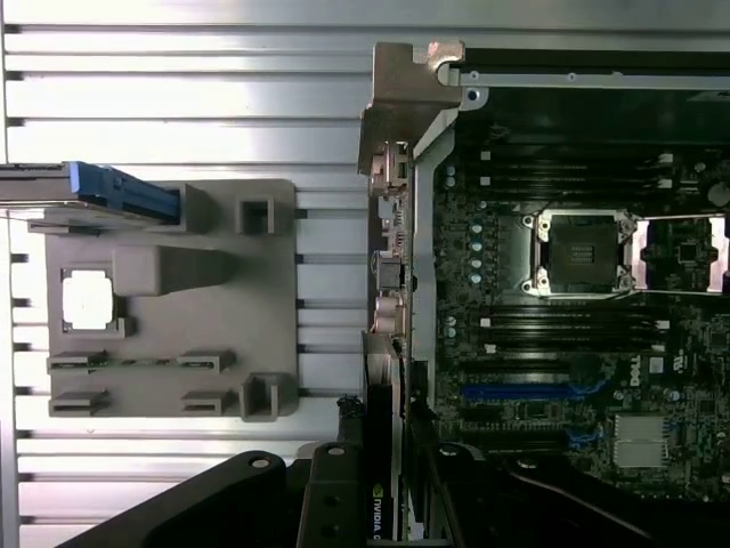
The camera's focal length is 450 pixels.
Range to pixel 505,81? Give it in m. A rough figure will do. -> roughly 0.23 meters
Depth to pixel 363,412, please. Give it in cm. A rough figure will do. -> roughly 14 centimeters
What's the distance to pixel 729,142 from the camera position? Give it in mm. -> roughly 363 millimeters
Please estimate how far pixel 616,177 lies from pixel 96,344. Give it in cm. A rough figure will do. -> roughly 47 centimeters
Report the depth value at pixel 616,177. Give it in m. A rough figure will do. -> roughly 0.37 meters
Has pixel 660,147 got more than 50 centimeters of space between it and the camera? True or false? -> false
